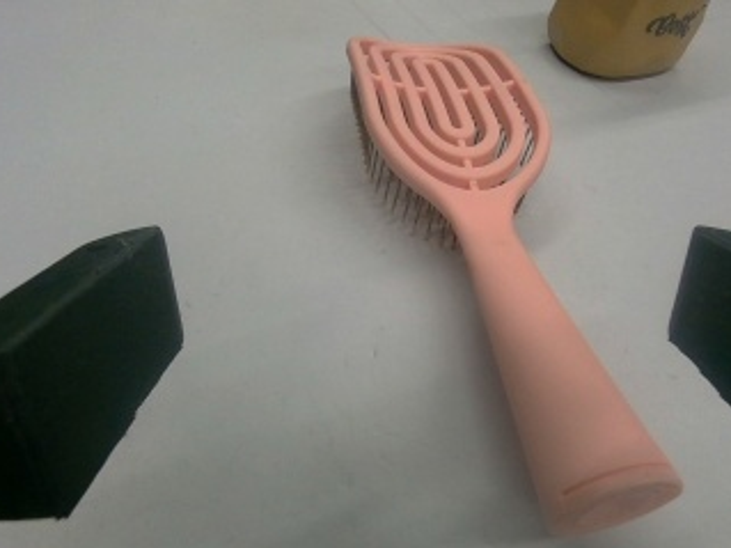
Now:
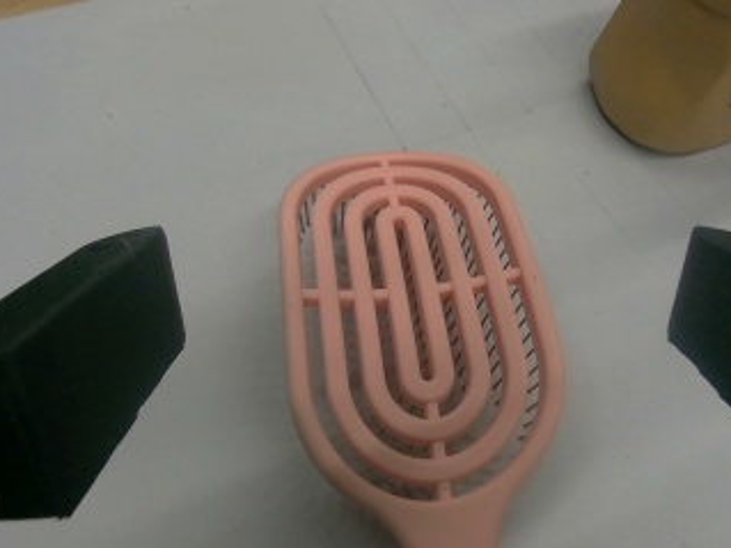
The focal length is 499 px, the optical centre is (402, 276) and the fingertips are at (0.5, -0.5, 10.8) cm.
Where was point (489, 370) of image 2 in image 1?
[498, 128]
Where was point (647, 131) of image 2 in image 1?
[591, 57]
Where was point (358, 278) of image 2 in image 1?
[404, 82]
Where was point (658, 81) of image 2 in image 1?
[596, 16]
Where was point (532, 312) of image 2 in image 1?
[525, 100]
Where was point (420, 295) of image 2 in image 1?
[447, 94]
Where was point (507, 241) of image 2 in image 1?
[505, 71]
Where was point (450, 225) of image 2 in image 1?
[464, 67]
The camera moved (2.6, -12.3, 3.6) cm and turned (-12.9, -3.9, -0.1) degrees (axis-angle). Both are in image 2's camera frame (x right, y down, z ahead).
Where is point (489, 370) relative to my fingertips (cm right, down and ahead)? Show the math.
In image 1: (498, 128)
Lens distortion: small
Without the rotation = (498, 128) rotated by (12.9, 3.9, 0.1) degrees = (546, -9)
Parallax in y = -9 - 370 = -379 px
Pixels from centre = -9 - 276 = -285 px
Depth = (focal length × move down - pixels from centre × move ahead) / parallax = (499 × (-12.3) - (-285) × 3.6) / (-379) = (-6137.7 - (-1026)) / (-379) = -5111.7 / (-379) = 13.5 cm
Right of the camera = (x - centre x) × depth / focal length = (489 - 402) × 13.5 / 499 = 2.4 cm
Down from the camera = (y - centre y) × depth / focal length = (370 - 276) × 13.5 / 499 = 2.5 cm
From the fingertips = (right, down, depth) - fingertips = (2.4, 2.5, 13.5) - (0.5, -0.5, 10.8) = (1.9, 3.0, 2.7) cm
Would the fingertips close on that exact spot? no
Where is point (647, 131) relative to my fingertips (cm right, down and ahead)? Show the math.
In image 1: (591, 57)
Lens distortion: small
Without the rotation = (591, 57) rotated by (12.9, 3.9, 0.1) degrees = (662, -104)
Parallax in y = -104 - 131 = -235 px
Pixels from centre = -104 - 276 = -380 px
Depth = (focal length × move down - pixels from centre × move ahead) / parallax = (499 × (-12.3) - (-380) × 3.6) / (-235) = (-6137.7 - (-1368)) / (-235) = -4769.7 / (-235) = 20.3 cm
Right of the camera = (x - centre x) × depth / focal length = (647 - 402) × 20.3 / 499 = 10.0 cm
Down from the camera = (y - centre y) × depth / focal length = (131 - 276) × 20.3 / 499 = -5.9 cm
From the fingertips = (right, down, depth) - fingertips = (10.0, -5.9, 20.3) - (0.5, -0.5, 10.8) = (9.5, -5.4, 9.5) cm
Would the fingertips close on that exact spot? no
